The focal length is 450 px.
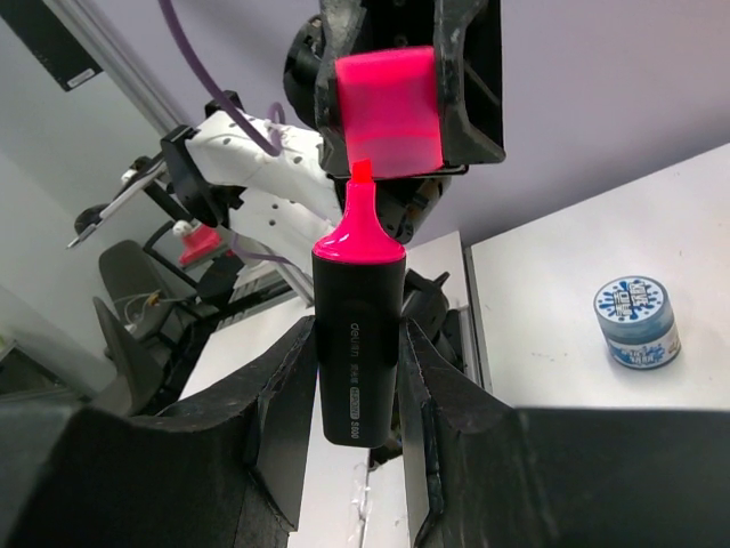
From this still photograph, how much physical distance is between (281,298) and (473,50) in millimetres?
829

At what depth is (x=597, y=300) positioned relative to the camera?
44.4 centimetres

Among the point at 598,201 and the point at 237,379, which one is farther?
the point at 598,201

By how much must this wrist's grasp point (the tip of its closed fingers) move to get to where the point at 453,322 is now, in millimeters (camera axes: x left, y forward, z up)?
(-114, 468, -52)

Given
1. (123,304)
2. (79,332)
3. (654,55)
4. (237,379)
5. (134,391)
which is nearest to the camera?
(237,379)

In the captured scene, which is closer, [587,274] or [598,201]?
[587,274]

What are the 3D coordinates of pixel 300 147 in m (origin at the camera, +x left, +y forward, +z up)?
(0.061, 0.370, 0.102)

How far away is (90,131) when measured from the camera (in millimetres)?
2290

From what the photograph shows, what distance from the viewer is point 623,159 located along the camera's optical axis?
679 mm

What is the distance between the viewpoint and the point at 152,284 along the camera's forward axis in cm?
266.7

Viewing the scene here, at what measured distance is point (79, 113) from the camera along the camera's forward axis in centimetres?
223.7

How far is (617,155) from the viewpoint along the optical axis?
0.68 meters

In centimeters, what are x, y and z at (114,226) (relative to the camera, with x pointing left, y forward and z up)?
(156.4, 266.9, 26.5)

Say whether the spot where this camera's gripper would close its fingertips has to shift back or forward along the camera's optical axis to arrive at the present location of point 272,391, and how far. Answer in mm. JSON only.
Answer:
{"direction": "back", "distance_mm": 63}

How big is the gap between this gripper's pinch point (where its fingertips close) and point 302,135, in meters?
0.28

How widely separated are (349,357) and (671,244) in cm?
53.8

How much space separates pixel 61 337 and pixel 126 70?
2385 millimetres

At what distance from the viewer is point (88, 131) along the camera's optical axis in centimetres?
229.1

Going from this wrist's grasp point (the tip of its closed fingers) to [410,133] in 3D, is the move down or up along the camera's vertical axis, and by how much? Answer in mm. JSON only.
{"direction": "up", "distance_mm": 56}

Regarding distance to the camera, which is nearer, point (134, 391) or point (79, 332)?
point (134, 391)

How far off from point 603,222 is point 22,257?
9.120ft

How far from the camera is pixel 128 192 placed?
79.0cm

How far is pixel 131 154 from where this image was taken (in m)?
2.34

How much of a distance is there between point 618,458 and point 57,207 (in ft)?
10.31

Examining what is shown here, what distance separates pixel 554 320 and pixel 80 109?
254.5cm

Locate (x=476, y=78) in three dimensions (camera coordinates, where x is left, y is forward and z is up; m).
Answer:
(-0.041, 0.182, 0.078)

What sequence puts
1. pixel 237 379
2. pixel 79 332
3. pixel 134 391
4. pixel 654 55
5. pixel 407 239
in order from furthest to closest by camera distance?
pixel 79 332, pixel 134 391, pixel 654 55, pixel 407 239, pixel 237 379
